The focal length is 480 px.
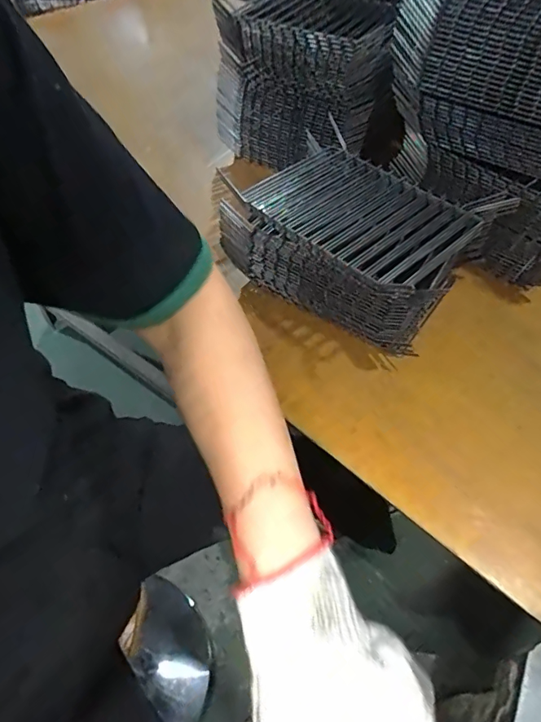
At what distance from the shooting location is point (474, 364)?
618 millimetres

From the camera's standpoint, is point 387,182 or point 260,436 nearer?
point 260,436

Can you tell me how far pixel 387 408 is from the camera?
57.1 cm

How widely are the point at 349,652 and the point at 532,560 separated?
331 millimetres

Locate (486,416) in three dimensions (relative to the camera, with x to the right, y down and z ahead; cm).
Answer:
(26.0, 6.7, 57.1)

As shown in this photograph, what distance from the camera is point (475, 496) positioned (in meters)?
0.507

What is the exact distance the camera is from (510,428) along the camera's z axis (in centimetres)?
56.1

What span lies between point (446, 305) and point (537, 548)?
0.339 metres

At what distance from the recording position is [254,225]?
2.023 feet

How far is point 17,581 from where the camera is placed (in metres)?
0.272

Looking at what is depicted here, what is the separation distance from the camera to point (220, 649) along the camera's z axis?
102.1cm

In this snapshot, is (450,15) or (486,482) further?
(450,15)

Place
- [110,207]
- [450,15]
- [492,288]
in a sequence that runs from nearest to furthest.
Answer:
[110,207]
[450,15]
[492,288]

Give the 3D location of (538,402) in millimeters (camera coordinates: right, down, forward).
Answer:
(328, 51, 582)

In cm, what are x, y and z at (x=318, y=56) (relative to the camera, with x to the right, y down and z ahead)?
(7.6, -47.8, 74.6)

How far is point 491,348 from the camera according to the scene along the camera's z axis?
25.33 inches

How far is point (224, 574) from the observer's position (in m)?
1.105

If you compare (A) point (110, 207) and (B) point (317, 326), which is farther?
(B) point (317, 326)

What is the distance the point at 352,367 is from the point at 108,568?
1.191ft

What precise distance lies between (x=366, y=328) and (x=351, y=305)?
0.118 ft

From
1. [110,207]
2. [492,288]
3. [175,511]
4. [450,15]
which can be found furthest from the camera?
[492,288]

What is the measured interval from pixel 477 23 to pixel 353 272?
343 millimetres

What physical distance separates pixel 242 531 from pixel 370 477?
0.953 ft
